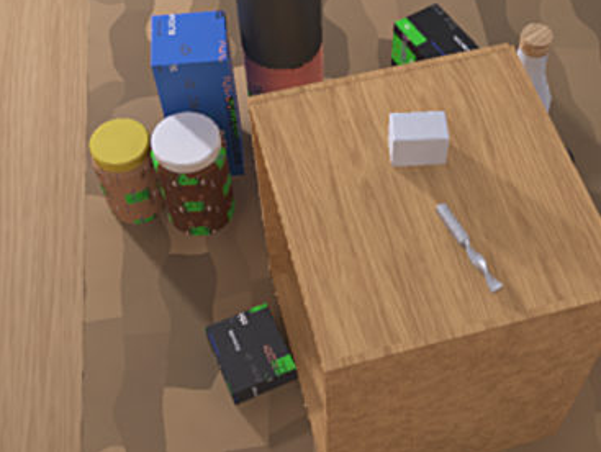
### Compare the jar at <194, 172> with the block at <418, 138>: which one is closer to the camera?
The block.

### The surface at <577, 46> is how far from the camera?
119.2 centimeters.

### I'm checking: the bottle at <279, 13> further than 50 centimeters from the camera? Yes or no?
Yes.

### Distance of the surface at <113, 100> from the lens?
117.1 centimeters.

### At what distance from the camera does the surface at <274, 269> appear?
101.2 centimeters.

